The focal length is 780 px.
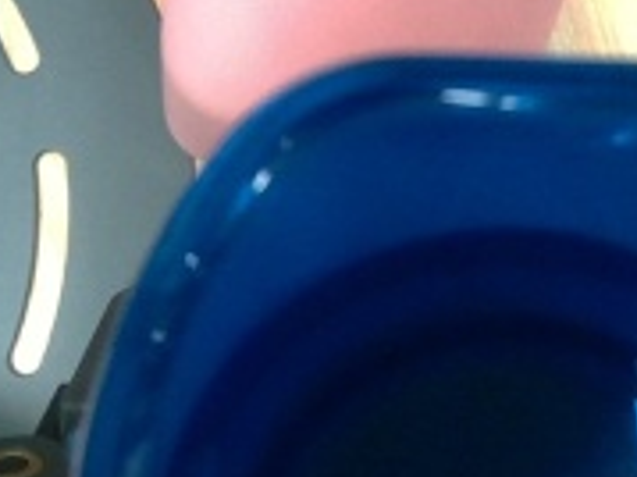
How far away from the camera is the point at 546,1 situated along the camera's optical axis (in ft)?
0.366

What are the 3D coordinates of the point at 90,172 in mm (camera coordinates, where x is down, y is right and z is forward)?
(-17, -58, 194)

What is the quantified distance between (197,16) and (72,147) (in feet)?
0.313

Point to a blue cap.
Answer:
(514,396)

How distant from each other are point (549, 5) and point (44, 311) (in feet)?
0.457

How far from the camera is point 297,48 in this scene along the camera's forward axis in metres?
0.101

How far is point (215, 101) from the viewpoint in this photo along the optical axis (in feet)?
0.364

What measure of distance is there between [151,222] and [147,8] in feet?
0.179

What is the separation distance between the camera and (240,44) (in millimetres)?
103

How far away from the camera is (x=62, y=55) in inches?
7.66

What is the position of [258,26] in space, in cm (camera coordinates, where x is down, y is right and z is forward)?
(-2.9, -0.9, 10.8)

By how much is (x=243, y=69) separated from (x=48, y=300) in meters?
0.113

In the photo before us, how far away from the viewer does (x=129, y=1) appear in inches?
7.82

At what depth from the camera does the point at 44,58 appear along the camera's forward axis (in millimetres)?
194

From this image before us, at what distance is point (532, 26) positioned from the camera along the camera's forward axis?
0.098 metres
